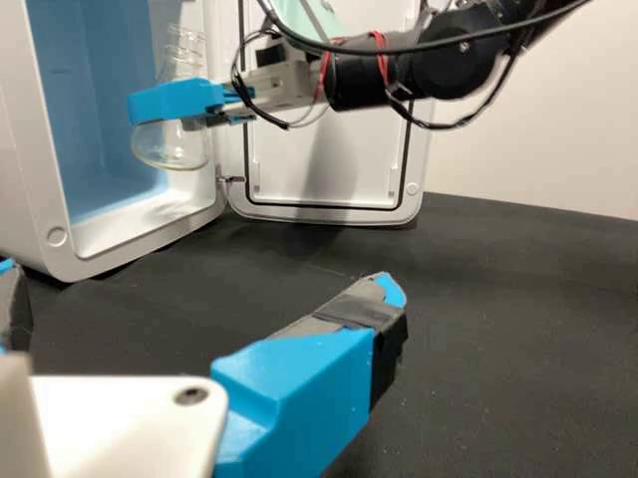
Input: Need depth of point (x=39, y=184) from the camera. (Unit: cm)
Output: ~31.7 cm
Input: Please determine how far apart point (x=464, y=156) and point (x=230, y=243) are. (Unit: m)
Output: ~0.420 m
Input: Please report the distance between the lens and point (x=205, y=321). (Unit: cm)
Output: ~34.9 cm
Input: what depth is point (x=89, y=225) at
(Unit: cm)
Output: ~44.0 cm
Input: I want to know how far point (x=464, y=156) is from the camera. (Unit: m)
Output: ~0.718 m
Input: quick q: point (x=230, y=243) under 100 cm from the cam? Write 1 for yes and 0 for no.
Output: 1
